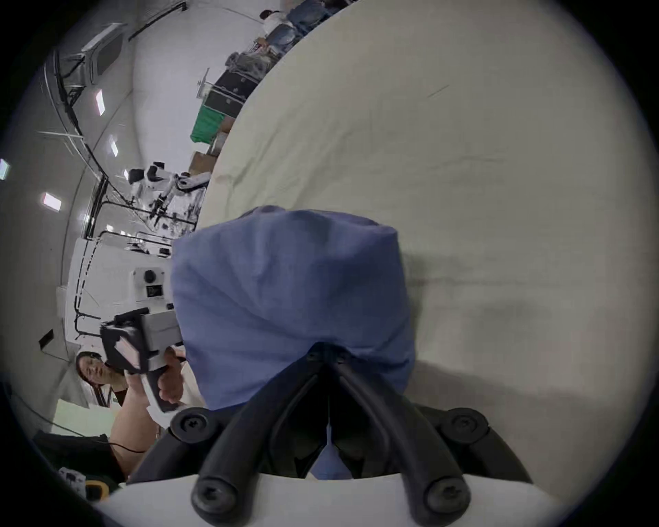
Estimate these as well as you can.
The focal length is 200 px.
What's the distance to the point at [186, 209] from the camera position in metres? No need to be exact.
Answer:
2.7
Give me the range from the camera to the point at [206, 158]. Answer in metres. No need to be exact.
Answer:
5.2
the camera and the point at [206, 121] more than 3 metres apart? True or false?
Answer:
true
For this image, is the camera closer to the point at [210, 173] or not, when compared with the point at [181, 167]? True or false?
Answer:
true
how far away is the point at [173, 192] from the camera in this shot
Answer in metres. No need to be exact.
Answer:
1.8
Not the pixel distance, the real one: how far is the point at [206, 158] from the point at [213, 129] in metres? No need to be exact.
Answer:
2.0
